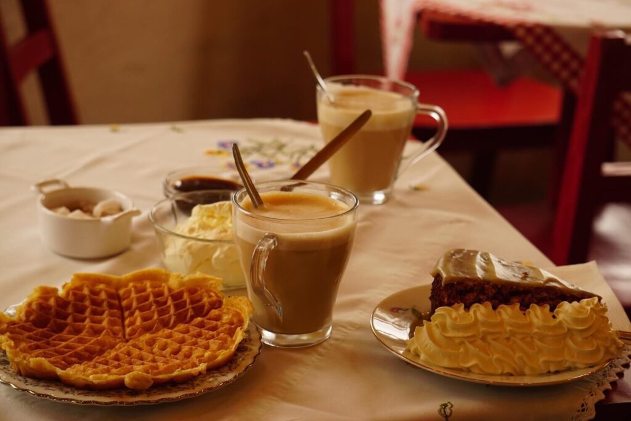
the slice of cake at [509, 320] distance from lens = 771 millimetres
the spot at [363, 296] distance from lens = 889 millimetres
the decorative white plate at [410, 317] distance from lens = 823 millimetres
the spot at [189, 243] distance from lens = 869 millimetres
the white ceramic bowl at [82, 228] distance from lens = 921 millimetres
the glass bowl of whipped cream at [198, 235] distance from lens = 889 millimetres
